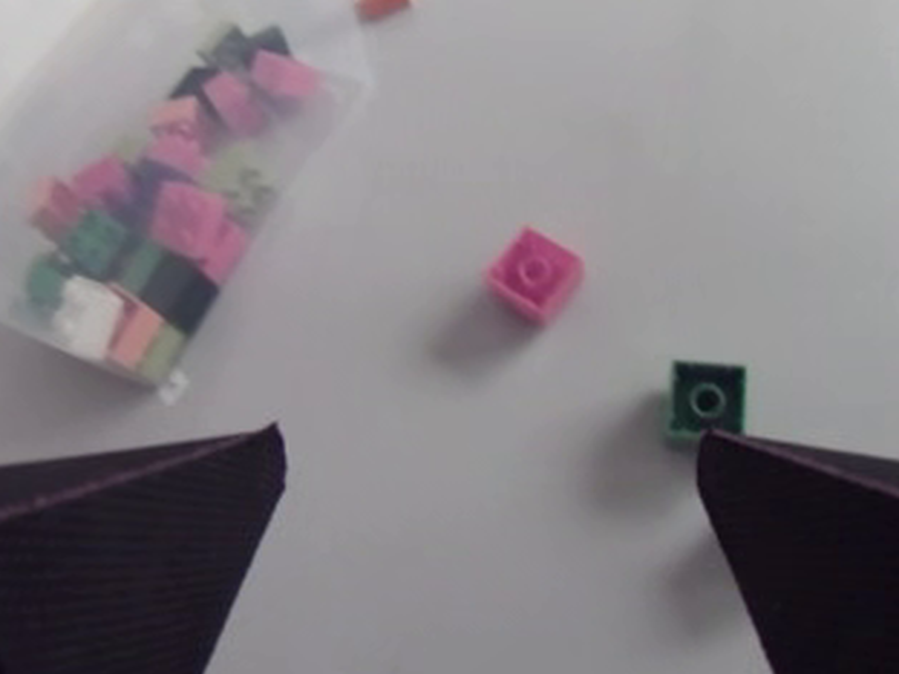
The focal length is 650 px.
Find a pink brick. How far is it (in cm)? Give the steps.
Location: (537, 272)
Opposite edges: (507, 251), (567, 300)
Span in pixels = sqrt((567 - 507)^2 + (300 - 251)^2) = 77 px
Actual span ≈ 3.6 cm
Depth = focal length * actual span / span in pixels = 650 * 3.6 / 77 = 30.4 cm
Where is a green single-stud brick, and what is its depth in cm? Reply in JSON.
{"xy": [704, 384], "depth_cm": 25.2}
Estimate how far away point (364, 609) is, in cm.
24.9
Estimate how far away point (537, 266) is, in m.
0.29
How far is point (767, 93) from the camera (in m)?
0.33
